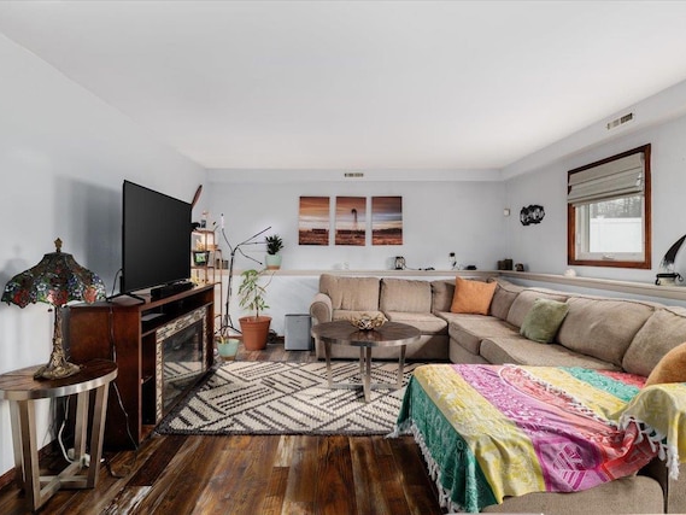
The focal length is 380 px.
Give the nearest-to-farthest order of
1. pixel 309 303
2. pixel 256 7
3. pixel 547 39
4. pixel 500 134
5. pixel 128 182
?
pixel 256 7
pixel 547 39
pixel 128 182
pixel 500 134
pixel 309 303

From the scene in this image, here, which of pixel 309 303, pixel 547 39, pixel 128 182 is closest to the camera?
pixel 547 39

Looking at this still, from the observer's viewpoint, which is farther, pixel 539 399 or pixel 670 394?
pixel 539 399

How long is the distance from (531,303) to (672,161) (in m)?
1.57

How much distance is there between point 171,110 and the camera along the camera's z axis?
300cm

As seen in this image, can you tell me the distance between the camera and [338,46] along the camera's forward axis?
6.83ft

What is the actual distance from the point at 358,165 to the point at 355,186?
0.42 metres

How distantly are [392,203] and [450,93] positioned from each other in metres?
2.65

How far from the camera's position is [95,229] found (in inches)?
107

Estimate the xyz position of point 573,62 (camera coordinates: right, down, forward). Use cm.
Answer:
(136, -116, 230)

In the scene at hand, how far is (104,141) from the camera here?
281 cm

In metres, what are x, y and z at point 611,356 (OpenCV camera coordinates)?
(1.83, 0.67, 2.65)

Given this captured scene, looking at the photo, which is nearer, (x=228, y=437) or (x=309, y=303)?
(x=228, y=437)

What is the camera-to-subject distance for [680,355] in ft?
5.91

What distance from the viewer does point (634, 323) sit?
262cm

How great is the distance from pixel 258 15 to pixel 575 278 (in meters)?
3.64

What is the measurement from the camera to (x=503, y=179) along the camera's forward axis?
17.4 feet

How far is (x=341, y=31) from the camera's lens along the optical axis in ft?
6.38

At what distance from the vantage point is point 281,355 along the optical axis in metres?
4.40

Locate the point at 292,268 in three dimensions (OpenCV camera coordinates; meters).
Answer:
(-0.72, 0.15, 5.31)

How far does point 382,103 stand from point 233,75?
111 cm

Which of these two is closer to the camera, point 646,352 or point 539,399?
point 539,399

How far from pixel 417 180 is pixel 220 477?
4375 mm
